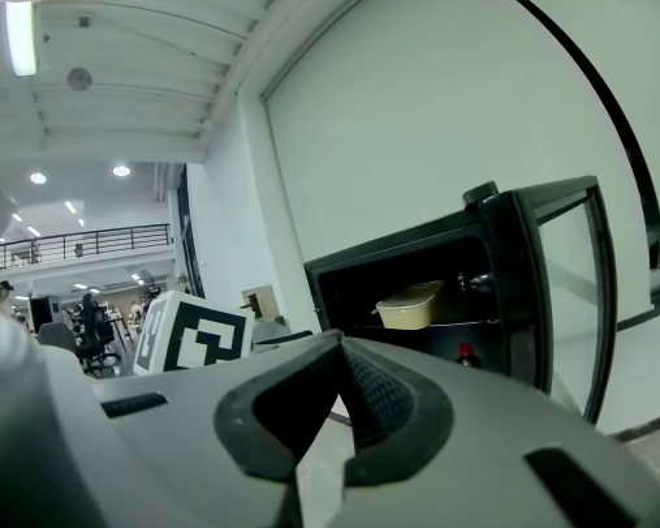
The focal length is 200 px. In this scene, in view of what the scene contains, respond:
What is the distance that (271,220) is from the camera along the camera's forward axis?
1277 millimetres

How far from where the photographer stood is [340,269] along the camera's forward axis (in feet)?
1.227

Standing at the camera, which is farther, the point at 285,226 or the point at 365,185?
the point at 285,226

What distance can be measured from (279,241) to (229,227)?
0.724 m

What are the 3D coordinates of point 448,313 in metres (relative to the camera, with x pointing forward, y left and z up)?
(0.317, -0.210, -0.092)

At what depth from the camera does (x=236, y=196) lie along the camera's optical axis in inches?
58.38

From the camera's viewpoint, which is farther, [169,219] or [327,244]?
[169,219]

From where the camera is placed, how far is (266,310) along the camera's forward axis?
4.385 ft

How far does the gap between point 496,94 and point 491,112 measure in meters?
0.083

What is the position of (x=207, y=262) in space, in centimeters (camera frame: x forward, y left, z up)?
(246.2, 167.2, -0.8)

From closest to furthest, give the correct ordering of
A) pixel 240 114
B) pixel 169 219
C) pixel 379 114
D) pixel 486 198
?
pixel 486 198, pixel 379 114, pixel 240 114, pixel 169 219

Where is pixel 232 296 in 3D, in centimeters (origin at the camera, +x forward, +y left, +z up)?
(193.4, 101.0, -35.0)

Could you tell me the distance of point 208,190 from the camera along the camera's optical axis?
6.649 ft

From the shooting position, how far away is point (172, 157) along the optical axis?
184.1 centimetres

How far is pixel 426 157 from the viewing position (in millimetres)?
688

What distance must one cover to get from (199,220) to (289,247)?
2.049m

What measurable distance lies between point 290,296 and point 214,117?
1.966 meters

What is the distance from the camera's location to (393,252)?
285 mm

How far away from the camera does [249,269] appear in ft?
4.950

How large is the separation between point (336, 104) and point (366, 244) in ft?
3.478

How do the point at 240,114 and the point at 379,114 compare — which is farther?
the point at 240,114

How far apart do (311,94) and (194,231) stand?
284.9 cm

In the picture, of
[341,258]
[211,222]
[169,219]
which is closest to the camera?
[341,258]
